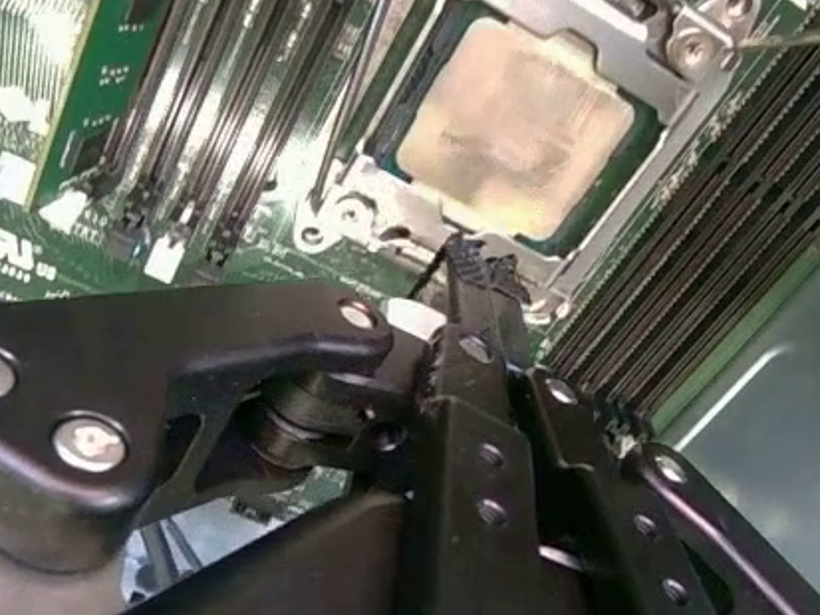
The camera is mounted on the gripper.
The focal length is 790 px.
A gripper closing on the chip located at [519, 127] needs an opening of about 4.3 centimetres.
